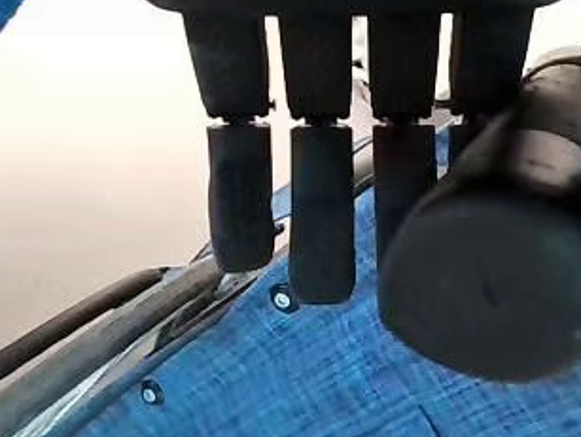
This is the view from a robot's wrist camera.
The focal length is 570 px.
Estimate the real-world distance between the surface at column 421, row 86 and the surface at column 572, row 148. [centimeters] Just the number.
4.2
Estimate the real-world distance between the surface at column 252, row 154 and the surface at column 246, row 218. [centimeters] Just the number.
1.5
Estimate the real-world distance between the surface at column 440, row 428 and the surface at column 180, row 432. [centimeters] Just the number.
13.8
depth of the surface at column 252, row 154
[centimeters] Just the number.
13.3
What's the depth to the surface at column 521, row 27? [centimeters] Just the number.
9.9
what depth is the surface at column 246, row 218 at
[centimeters] Just the number.
13.7
Does the surface at column 180, row 432 fall at a range of less than 21cm from the camera?
no
How much deeper does the surface at column 440, row 428 sit in the image than the surface at column 572, row 148? [centimeters] Just the number.
19.4
